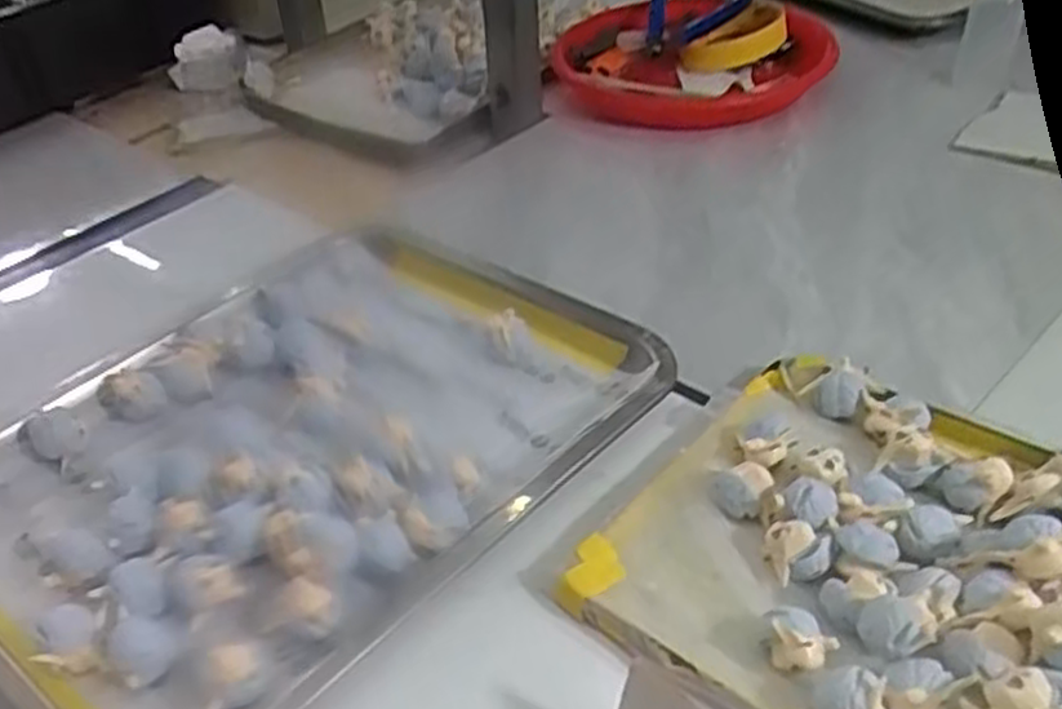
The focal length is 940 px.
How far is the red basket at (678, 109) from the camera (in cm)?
77.8
